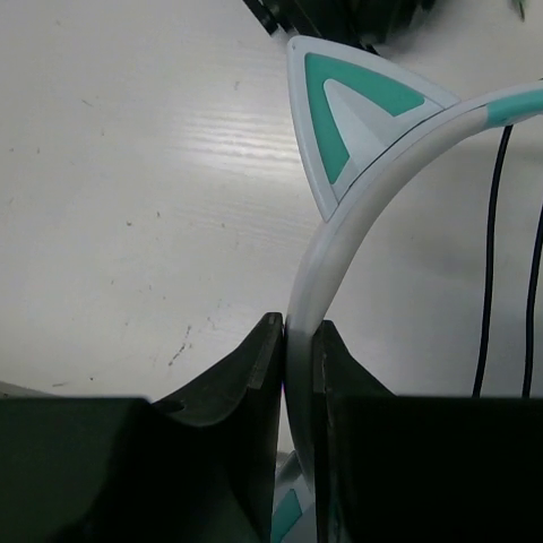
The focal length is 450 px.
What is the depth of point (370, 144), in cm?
12.7
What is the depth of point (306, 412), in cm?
12.7
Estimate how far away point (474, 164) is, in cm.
28.6
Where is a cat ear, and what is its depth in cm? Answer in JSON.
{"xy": [355, 102], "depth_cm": 12.6}
